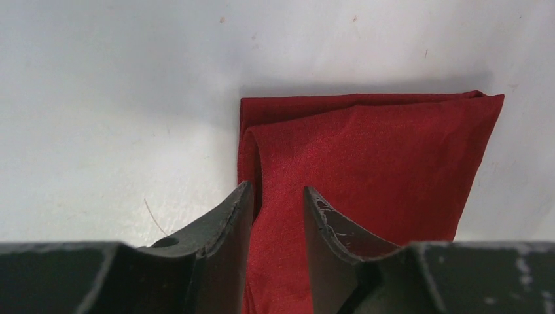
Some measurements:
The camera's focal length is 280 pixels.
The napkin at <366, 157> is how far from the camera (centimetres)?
21.7 centimetres
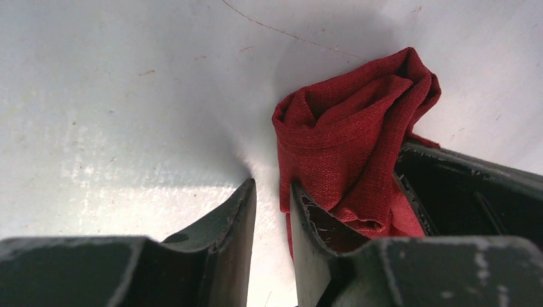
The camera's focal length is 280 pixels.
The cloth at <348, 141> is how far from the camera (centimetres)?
11.2 centimetres
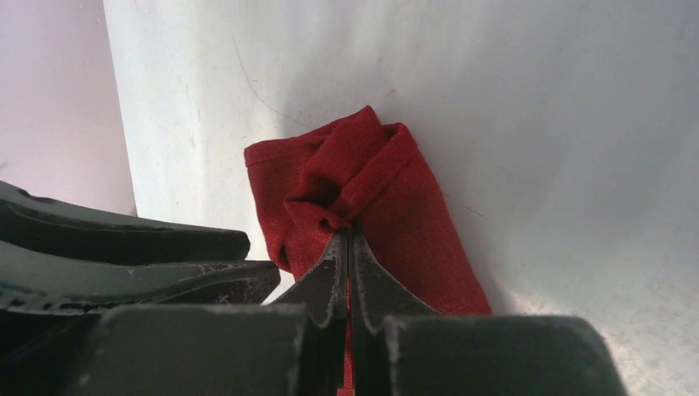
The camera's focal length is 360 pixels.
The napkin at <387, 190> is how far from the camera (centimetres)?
13.0 centimetres
